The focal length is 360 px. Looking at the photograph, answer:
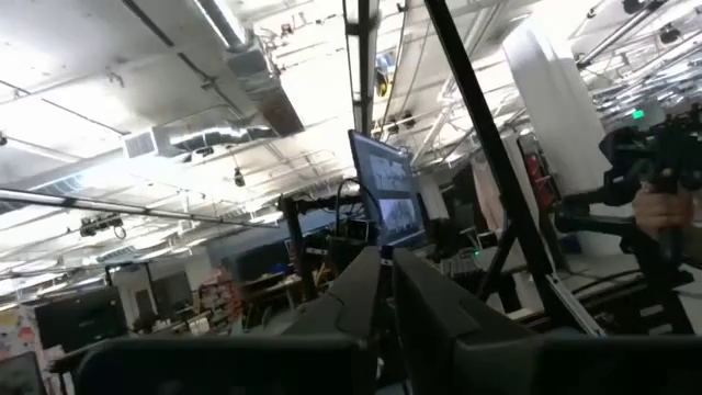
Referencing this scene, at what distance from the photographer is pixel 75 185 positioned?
4.042 meters

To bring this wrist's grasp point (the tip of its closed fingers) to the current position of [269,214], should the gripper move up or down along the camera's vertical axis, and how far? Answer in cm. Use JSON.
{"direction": "down", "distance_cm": 18.3}

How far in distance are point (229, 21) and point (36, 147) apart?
259.8 centimetres

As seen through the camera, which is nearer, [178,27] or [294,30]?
[178,27]

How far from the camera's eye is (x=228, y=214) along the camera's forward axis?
507.0 cm

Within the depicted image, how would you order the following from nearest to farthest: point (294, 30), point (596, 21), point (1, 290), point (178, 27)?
point (178, 27) → point (294, 30) → point (596, 21) → point (1, 290)

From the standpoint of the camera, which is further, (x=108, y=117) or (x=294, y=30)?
(x=108, y=117)

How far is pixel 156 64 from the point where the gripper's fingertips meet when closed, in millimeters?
3621

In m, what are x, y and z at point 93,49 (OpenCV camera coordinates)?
(-2.041, -1.181, 2.751)

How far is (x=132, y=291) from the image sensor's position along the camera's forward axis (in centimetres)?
437.0

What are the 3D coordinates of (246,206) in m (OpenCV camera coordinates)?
(-1.555, 0.088, 5.111)

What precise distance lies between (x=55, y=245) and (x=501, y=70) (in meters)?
6.050

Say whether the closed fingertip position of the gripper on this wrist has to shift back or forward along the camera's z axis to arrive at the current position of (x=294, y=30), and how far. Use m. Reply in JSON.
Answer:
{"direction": "forward", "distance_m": 2.987}

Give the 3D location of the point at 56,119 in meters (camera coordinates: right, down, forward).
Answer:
(-2.786, -0.764, 3.285)

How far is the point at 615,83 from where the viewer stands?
14.245 feet

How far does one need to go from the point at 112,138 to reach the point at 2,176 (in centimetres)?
112.8

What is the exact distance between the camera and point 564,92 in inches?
138.04

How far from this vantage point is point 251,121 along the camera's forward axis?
13.329ft

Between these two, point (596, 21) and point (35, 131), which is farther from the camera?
point (596, 21)

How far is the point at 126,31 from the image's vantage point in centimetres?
268.9

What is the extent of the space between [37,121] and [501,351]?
4.382 metres

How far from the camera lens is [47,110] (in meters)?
3.152

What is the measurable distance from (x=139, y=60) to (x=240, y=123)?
3.976 feet

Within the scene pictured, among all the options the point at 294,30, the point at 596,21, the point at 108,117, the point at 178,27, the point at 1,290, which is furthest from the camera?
the point at 1,290

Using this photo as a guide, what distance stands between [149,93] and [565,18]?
433.3 cm

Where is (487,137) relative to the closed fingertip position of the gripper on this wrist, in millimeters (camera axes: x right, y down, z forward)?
(269, -151, 632)

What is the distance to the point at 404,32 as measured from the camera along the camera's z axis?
349.5 centimetres
